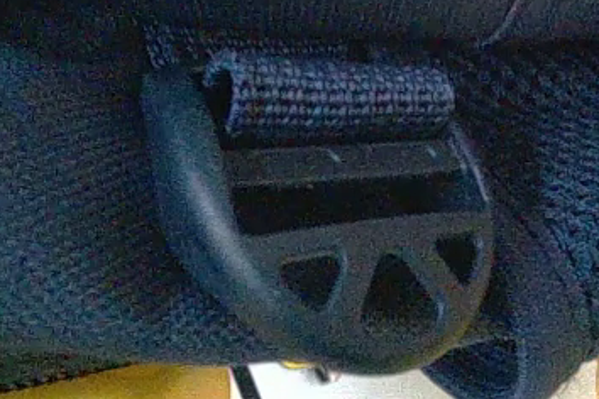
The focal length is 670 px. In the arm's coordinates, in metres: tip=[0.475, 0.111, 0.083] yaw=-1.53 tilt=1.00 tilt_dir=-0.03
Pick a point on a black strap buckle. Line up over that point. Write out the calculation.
Black strap buckle: pixel (329, 247)
Spot straight below the gripper: (410, 365)
Offset right in the image: about -0.012 m
Offset up in the image: about 0.004 m
Image right, in the arm's axes = (cos(yaw), sin(yaw)) = (cos(-1.53), sin(-1.53)) = (0.041, -0.999)
Image up, in the arm's axes = (-sin(yaw), cos(yaw)) = (0.999, 0.041)
Move = offset right * image right + offset up * image up = -0.012 * (0.041, -0.999) + 0.004 * (0.999, 0.041) = (0.004, 0.012) m
Target = tip + move = (0.475, 0.111) + (0.004, 0.012) = (0.479, 0.123) m
Length of the move = sqrt(0.004^2 + 0.012^2) = 0.013 m
Lined up before the move (within 0.02 m)? 0.013 < 0.02, so yes
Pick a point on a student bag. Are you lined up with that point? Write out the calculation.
Student bag: pixel (24, 196)
Spot straight below the gripper: (410, 365)
Offset right in the image: about -0.039 m
Offset up in the image: about 0.007 m
Image right, in the arm's axes = (cos(yaw), sin(yaw)) = (cos(-1.53), sin(-1.53)) = (0.041, -0.999)
Image up, in the arm's axes = (-sin(yaw), cos(yaw)) = (0.999, 0.041)
Move = offset right * image right + offset up * image up = -0.039 * (0.041, -0.999) + 0.007 * (0.999, 0.041) = (0.005, 0.039) m
Target = tip + move = (0.475, 0.111) + (0.005, 0.039) = (0.480, 0.150) m
Length of the move = sqrt(0.005^2 + 0.039^2) = 0.039 m
Lined up (within 0.02 m)? 0.039 >= 0.02, so no
